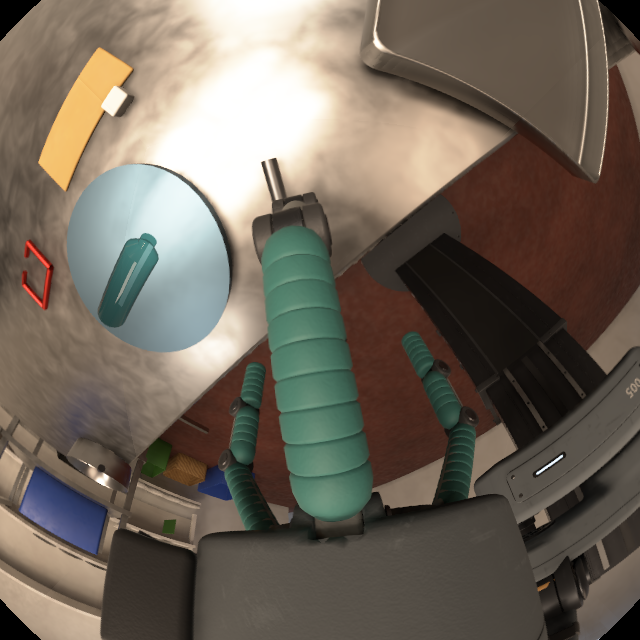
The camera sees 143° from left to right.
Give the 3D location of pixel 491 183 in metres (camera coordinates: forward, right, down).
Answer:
(0.970, 0.876, -0.697)

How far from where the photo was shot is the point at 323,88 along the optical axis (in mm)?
178

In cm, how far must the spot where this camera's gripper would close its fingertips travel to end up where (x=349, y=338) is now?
129.4

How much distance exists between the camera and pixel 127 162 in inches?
7.58

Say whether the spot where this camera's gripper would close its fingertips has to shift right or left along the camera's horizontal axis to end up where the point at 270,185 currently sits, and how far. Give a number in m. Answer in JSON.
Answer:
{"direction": "left", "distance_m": 0.051}

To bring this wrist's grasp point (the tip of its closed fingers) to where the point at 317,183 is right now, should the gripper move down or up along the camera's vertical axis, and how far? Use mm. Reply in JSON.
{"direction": "up", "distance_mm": 137}

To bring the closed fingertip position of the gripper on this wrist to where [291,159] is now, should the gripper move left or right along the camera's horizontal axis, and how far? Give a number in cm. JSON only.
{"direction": "left", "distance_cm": 3.1}

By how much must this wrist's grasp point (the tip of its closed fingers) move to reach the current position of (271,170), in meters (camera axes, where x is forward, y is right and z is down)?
(0.034, -0.049, -0.138)

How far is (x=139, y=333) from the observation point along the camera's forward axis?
0.30 m

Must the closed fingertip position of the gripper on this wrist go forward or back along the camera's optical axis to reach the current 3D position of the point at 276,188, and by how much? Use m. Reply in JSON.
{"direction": "forward", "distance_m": 0.045}

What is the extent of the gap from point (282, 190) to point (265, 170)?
26 millimetres

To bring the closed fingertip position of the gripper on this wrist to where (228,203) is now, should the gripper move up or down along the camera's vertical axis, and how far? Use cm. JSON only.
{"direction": "up", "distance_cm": 12.1}

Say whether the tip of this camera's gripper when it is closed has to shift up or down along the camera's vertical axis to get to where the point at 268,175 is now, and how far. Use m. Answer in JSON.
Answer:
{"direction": "up", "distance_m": 0.135}

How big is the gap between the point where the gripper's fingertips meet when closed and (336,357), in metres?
0.13

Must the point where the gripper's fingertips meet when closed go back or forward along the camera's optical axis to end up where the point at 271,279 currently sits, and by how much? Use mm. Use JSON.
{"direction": "back", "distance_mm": 125}

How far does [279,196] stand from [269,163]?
35 millimetres

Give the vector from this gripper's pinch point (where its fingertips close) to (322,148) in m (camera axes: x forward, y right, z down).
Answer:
(0.039, -0.001, -0.168)

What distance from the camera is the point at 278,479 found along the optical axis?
2609 mm

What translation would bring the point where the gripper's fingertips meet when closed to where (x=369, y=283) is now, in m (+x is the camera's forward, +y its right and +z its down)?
(1.090, 0.247, -0.181)
